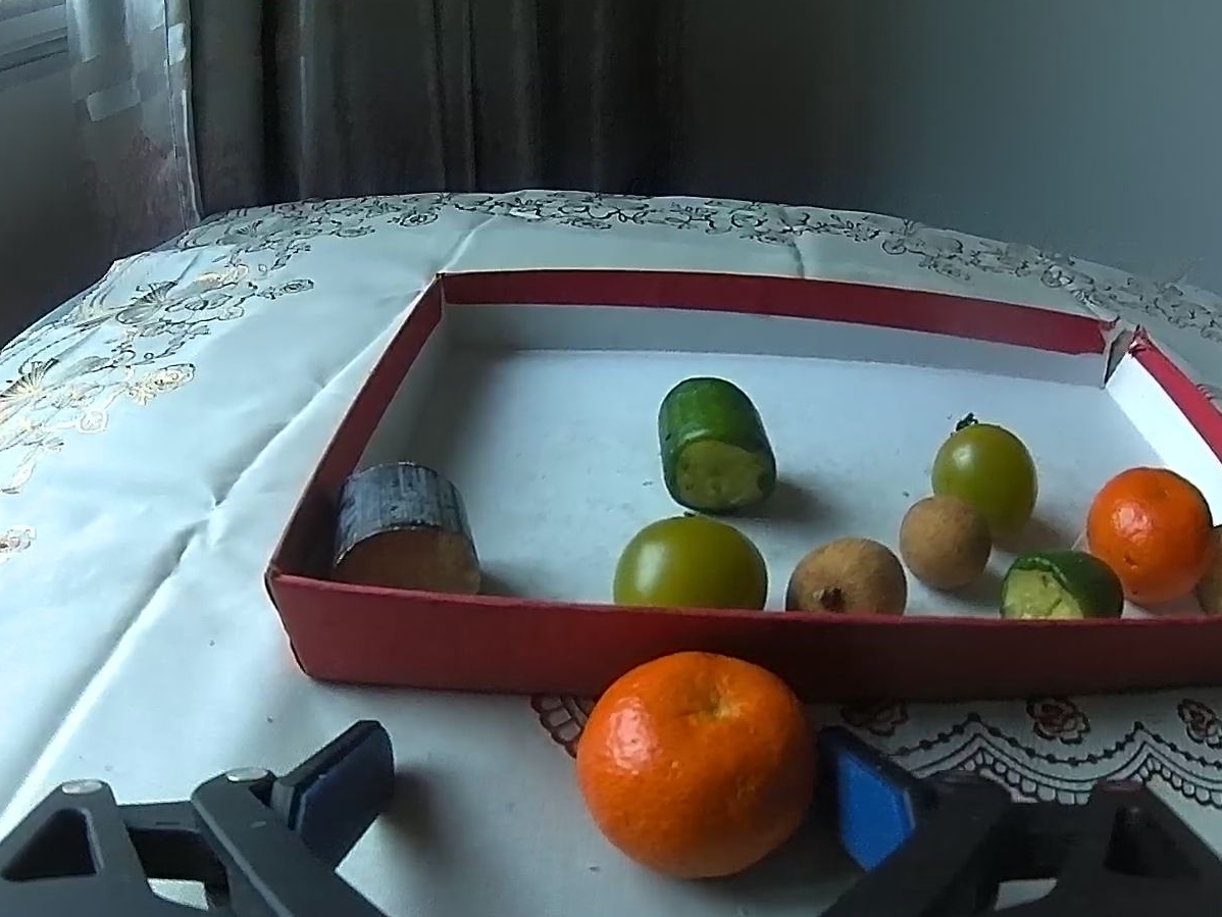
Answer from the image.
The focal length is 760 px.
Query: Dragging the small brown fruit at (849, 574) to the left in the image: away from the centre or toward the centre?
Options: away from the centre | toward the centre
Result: toward the centre
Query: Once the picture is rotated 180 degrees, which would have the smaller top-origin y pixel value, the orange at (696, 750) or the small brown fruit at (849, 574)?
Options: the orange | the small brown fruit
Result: the orange
